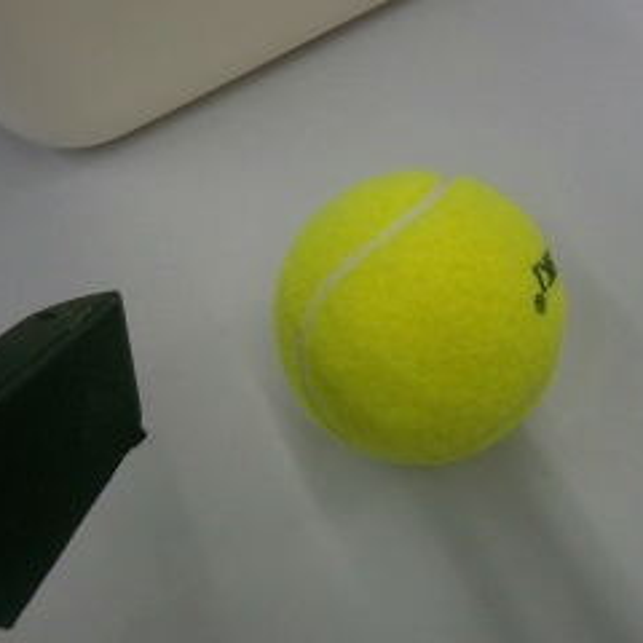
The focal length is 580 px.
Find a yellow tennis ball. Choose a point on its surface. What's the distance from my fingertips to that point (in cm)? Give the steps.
Where the fingertips would meet: at (425, 355), depth ≈ 11.2 cm
Yellow tennis ball: at (421, 314), depth ≈ 10.8 cm
Ahead = object depth - fingertip depth = 10.8 - 11.2 = -0.4 cm
Right of the fingertips ≈ -0.1 cm
Down from the fingertips ≈ -0.8 cm
Total distance = √(ahead² + right² + down²) = √((-0.4)² + (-0.1)² + (-0.8)²) = 0.9 cm
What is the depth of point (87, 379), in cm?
7.7
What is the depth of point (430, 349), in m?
0.11
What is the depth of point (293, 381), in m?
0.13
